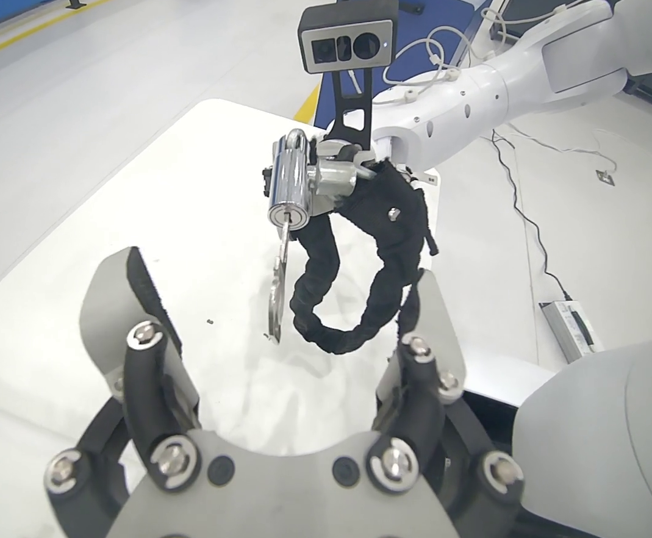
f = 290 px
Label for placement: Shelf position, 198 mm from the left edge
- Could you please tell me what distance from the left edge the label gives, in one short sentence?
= The label gives 198 mm from the left edge.
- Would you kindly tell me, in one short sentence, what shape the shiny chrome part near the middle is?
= The shiny chrome part is a cylinder.
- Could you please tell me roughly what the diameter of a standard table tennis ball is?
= About 40 millimetres
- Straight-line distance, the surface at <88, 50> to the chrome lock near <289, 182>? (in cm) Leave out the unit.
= 286.6
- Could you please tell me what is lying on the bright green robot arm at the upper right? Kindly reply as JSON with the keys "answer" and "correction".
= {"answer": "A white cable runs along the arm.", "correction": "The robot arm is white, not bright green."}
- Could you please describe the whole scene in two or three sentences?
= A grey and black gripper reaches over a white table toward a bike-style lock with a shiny cylinder, a key and a black fabric-covered loop. A white robot arm with a camera mounted on it extends in from the upper right, and it appears to be holding the lock. Cables and a power strip-like box lie on the pale floor to the right.
